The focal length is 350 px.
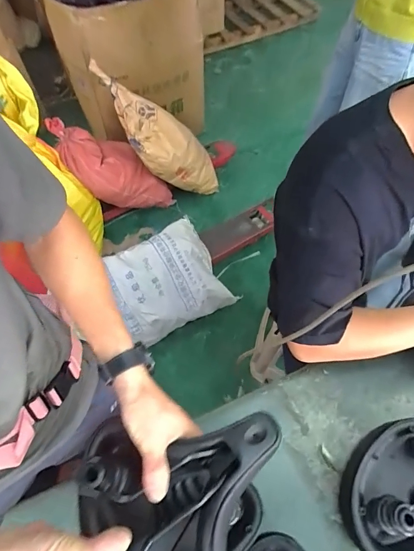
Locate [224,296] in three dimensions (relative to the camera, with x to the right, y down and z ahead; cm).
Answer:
(7.6, 8.9, 148.7)

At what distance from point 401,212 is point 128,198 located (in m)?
1.192

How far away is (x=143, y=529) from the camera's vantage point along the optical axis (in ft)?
1.284

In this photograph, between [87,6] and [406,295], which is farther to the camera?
[87,6]

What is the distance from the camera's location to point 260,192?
1.965 m

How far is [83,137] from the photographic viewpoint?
4.860ft

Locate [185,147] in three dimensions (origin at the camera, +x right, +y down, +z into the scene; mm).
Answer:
(-97, -581, 1577)

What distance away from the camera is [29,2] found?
215.2 cm

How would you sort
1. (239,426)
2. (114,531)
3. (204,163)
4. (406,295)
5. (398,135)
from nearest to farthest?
(114,531), (239,426), (398,135), (406,295), (204,163)

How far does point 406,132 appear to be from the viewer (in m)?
0.517

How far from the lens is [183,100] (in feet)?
6.037

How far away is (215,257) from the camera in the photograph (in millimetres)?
1723

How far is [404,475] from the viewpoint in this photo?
58.1 cm

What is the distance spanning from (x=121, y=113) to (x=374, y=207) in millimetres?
1243

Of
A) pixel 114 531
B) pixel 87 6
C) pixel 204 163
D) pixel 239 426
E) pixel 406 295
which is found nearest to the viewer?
pixel 114 531

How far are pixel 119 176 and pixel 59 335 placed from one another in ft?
3.535

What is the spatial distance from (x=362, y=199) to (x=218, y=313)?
1.132m

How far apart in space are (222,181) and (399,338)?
5.032 feet

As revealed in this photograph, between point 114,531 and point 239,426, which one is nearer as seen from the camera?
point 114,531

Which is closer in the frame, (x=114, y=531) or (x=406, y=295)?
(x=114, y=531)

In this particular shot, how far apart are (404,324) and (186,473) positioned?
1.429 feet

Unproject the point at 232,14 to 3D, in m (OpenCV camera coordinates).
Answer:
(0.173, -1.787, 2.389)

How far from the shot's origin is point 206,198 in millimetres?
1884
